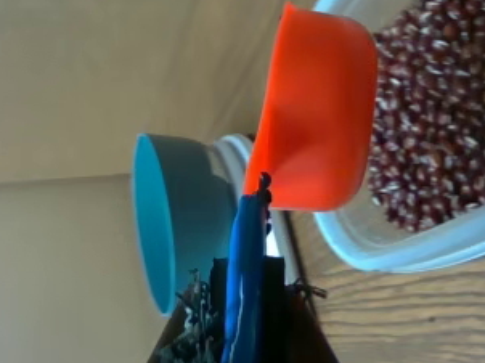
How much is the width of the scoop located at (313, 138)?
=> ~3.0 cm.
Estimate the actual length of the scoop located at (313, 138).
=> ~5.5 cm.
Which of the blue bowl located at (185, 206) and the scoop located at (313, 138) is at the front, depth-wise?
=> The scoop.
